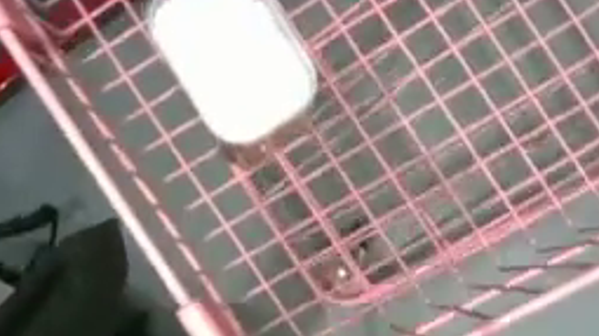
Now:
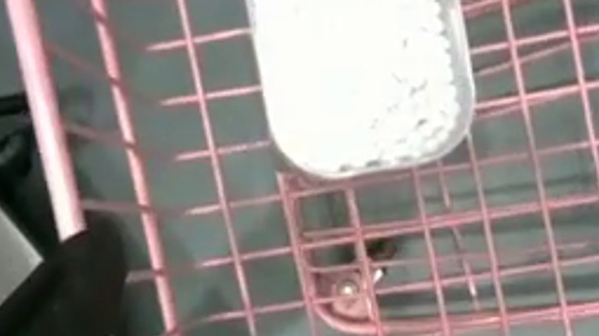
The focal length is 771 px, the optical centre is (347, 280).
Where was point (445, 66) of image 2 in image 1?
[293, 58]
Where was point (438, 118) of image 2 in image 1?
[301, 87]
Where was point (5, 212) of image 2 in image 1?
hidden
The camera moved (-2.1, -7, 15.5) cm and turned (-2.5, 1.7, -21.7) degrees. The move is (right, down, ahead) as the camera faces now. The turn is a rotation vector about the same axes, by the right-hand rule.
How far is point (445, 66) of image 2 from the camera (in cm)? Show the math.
In image 1: (293, 58)
Lens distortion: small
Without the rotation = (293, 58) rotated by (2.5, -1.7, 21.7) degrees = (363, 13)
Parallax in x = 363 - 445 = -82 px
Pixels from centre = 363 - 347 = 16 px
Depth = (focal length × move right - pixels from centre × move ahead) / parallax = (771 × (-2.1) - 16 × 15.5) / (-82) = (-1619.1 - 248) / (-82) = -1867.1 / (-82) = 22.8 cm
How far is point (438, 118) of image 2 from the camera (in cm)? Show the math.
In image 1: (301, 87)
Lens distortion: small
Without the rotation = (301, 87) rotated by (2.5, -1.7, 21.7) degrees = (360, 44)
Parallax in x = 360 - 438 = -78 px
Pixels from centre = 360 - 347 = 13 px
Depth = (focal length × move right - pixels from centre × move ahead) / parallax = (771 × (-2.1) - 13 × 15.5) / (-78) = (-1619.1 - 201.5) / (-78) = -1820.6 / (-78) = 23.3 cm
